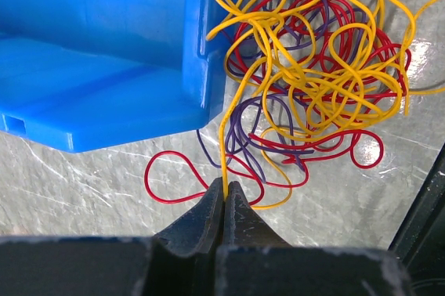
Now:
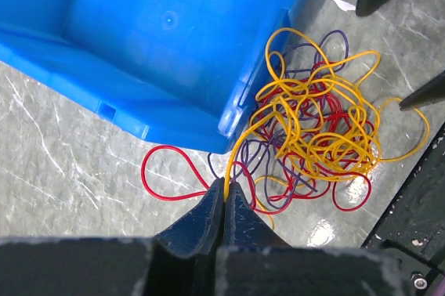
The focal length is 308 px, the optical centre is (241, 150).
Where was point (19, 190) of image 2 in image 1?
[35, 204]
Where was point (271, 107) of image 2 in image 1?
[253, 41]
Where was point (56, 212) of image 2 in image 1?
[76, 217]
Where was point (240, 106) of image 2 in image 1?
[202, 56]
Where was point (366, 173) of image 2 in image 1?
[411, 94]
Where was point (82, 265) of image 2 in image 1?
on the gripper
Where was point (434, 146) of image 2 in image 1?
out of view
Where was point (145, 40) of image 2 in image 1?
out of view
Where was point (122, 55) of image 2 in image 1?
[61, 29]
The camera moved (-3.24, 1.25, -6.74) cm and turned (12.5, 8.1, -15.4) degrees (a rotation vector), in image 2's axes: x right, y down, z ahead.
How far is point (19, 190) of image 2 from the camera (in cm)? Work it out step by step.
Same point in image 1: (35, 204)
Lens distortion: small
Without the rotation = (35, 204) rotated by (-12.5, -8.1, 15.4) degrees = (-65, 213)
Shift in x = -65 - 19 = -84 px
Pixels from centre = -65 - 241 = -306 px
Depth = (focal length × move right - pixels from centre × move ahead) / shift = (308 × (-3.24) - (-306) × (-6.74)) / (-84) = (-997.92 - 2062.44) / (-84) = -3060.36 / (-84) = 36.4 cm
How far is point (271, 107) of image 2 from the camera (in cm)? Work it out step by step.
Same point in image 1: (253, 41)
Lens distortion: small
Without the rotation = (253, 41) rotated by (-12.5, -8.1, 15.4) degrees = (229, 113)
Shift in x = 229 - 271 = -42 px
Pixels from centre = 229 - 241 = -12 px
Depth = (focal length × move right - pixels from centre × move ahead) / shift = (308 × (-3.24) - (-12) × (-6.74)) / (-42) = (-997.92 - 80.88) / (-42) = -1078.8 / (-42) = 25.7 cm
